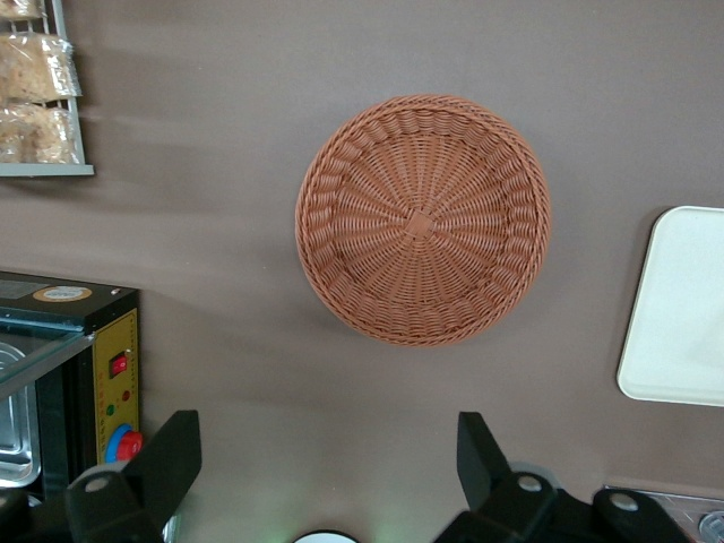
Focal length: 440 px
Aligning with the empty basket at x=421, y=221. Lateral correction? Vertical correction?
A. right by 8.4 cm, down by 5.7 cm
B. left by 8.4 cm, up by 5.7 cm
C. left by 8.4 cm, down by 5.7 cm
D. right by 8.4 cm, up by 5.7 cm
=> D
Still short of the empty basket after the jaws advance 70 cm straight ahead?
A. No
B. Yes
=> A
